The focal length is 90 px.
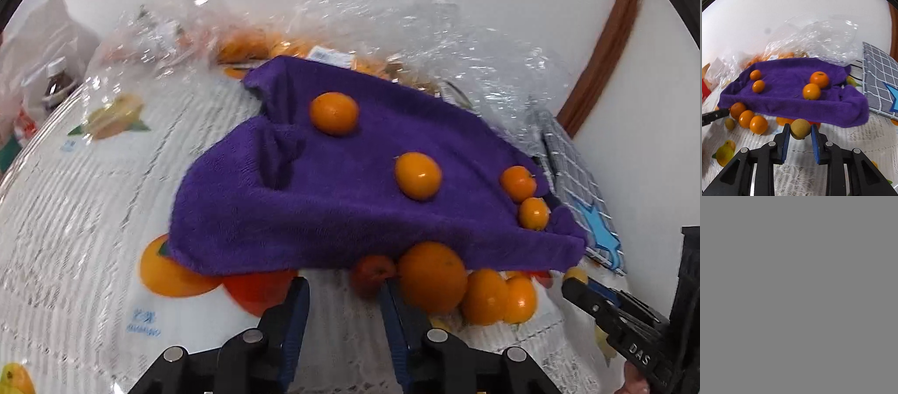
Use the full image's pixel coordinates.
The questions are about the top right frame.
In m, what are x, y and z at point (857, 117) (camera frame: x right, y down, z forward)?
(0.093, 0.031, 0.128)

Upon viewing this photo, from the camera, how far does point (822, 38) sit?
28.5 cm

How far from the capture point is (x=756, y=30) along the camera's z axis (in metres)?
0.385

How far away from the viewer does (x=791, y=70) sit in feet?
0.981

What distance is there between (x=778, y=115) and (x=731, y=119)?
0.109 m

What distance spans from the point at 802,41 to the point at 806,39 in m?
0.023

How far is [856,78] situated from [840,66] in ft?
0.219

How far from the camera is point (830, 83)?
214 millimetres

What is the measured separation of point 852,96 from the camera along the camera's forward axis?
0.135 metres

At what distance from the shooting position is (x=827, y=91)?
0.198 m

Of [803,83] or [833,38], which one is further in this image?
[833,38]

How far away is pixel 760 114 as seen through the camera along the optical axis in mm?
181

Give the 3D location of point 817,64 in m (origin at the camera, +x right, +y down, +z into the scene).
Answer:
(0.056, -0.107, 0.279)

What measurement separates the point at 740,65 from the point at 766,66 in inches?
6.21

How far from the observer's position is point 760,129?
136mm

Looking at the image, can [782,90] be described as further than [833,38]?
No

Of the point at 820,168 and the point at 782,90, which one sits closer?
the point at 820,168
